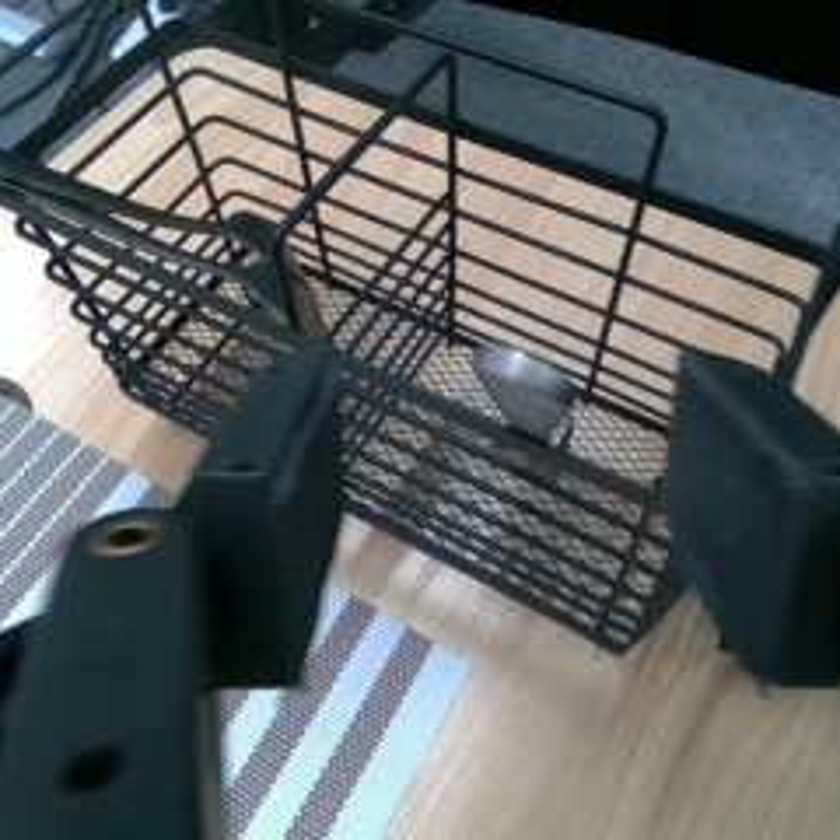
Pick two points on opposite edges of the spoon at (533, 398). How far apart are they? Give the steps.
Real size ≈ 4.1 cm
Opposite edges: (473, 368), (567, 415)
Size in pixels = √((567 - 473)² + (415 - 368)²) = 105 px
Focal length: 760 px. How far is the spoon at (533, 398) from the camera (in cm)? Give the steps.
Depth = focal length × real size / size in pixels = 760 × 4.1 / 105 = 29.7 cm
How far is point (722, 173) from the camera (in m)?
1.248
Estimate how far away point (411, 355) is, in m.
0.311
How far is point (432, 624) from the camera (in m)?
0.261
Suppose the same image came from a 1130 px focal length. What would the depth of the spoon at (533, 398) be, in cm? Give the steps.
Depth = focal length × real size / size in pixels = 1130 × 4.1 / 105 = 44.1 cm
